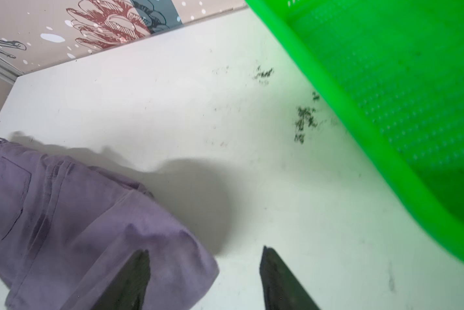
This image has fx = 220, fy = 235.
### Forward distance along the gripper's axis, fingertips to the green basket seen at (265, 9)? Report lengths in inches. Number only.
8

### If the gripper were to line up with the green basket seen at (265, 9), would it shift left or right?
right

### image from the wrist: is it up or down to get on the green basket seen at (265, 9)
up

